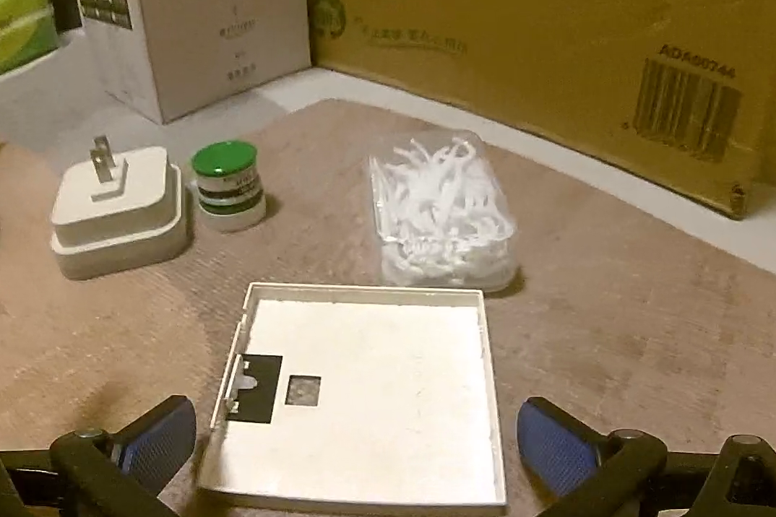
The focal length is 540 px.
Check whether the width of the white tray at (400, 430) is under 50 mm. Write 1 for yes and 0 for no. 0
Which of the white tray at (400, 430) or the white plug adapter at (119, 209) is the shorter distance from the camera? The white tray, by the look of it.
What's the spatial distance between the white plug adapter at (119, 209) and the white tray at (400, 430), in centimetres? About 14.5 cm.
